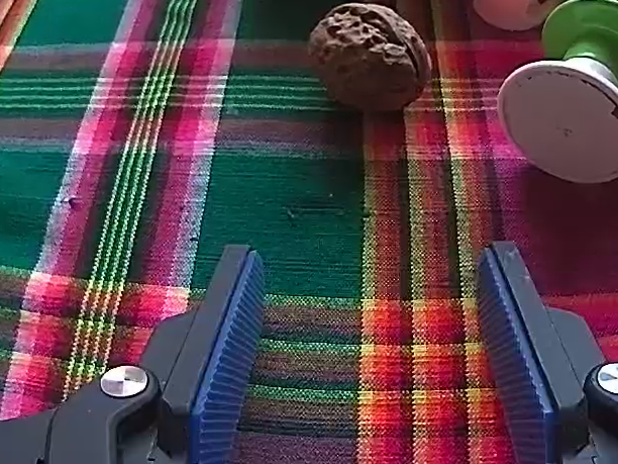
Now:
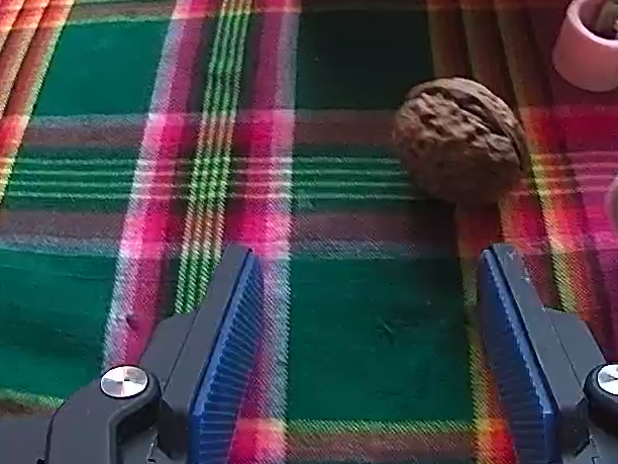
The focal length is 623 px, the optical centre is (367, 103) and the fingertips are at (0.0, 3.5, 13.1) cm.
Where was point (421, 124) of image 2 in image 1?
[327, 35]
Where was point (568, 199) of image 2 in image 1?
[470, 115]
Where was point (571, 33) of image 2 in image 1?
out of view
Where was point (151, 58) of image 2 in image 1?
[121, 0]
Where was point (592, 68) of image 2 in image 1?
[505, 6]
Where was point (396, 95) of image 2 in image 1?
[317, 19]
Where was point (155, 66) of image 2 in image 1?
[123, 6]
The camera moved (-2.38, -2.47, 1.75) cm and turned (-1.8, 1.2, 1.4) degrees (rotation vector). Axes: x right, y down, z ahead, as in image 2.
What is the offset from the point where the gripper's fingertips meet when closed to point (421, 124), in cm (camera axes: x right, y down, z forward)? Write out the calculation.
In image 1: (327, 35)
Lens distortion: small
Corrected for the turn = (327, 35) rotated by (1.8, -1.2, -1.4) degrees = (312, 16)
Disparity in x = 312 − 421 = -109 px
Pixels from centre = 312 − 367 = -55 px
Depth = (focal length × move right − pixels from centre × move ahead) / disparity = (623 × (-2.38) − (-55) × 1.75) / (-109) = (-1482.74 − (-96.25)) / (-109) = -1386.49 / (-109) = 12.7 cm
Right of the camera = (x − centre x) × depth / focal length = (421 − 367) × 12.7 / 623 = 1.1 cm
Down from the camera = (y − centre y) × depth / focal length = (124 − 103) × 12.7 / 623 = 0.4 cm
From the fingertips = (right, down, depth) − fingertips = (1.1, 0.4, 12.7) − (0.0, 3.5, 13.1) = (1.1, -3.1, -0.4) cm
Is that point where the fingertips would close? no
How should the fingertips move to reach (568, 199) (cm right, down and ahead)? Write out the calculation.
In image 1: (470, 115)
Lens distortion: small
Corrected for the turn = (470, 115) rotated by (1.8, -1.2, -1.4) degrees = (457, 93)
Disparity in x = 457 − 568 = -111 px
Pixels from centre = 457 − 367 = 90 px
Depth = (focal length × move right − pixels from centre × move ahead) / disparity = (623 × (-2.38) − 90 × 1.75) / (-111) = (-1482.74 − 157.5) / (-111) = -1640.24 / (-111) = 14.8 cm
Right of the camera ≈ 5.0 cm
Down from the camera ≈ 2.4 cm
From the fingertips = (right, down, depth) − fingertips = (5.0, 2.4, 14.8) − (0.0, 3.5, 13.1) = (5.0, -1.1, 1.7) cm
Is that point where the fingertips would close? no
